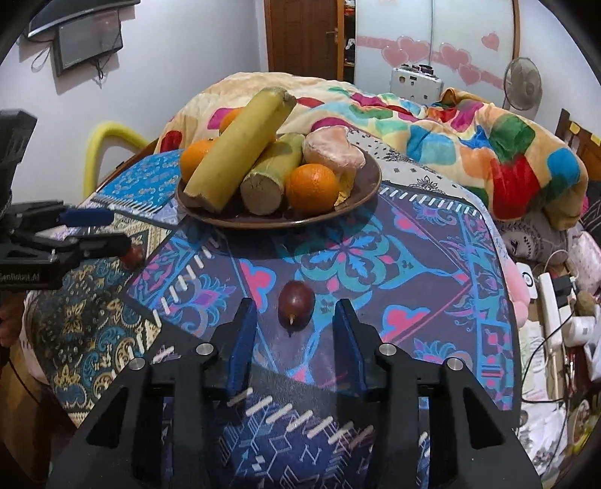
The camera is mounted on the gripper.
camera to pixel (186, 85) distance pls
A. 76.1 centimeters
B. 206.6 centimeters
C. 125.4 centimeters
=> C. 125.4 centimeters
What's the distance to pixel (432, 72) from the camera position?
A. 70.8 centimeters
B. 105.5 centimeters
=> B. 105.5 centimeters
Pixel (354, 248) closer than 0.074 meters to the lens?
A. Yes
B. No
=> B. No
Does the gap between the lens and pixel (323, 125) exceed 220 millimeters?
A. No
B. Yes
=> B. Yes
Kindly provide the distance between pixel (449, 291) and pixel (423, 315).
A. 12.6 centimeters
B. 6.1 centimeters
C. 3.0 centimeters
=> C. 3.0 centimeters
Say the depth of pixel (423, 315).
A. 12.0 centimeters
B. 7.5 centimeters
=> A. 12.0 centimeters
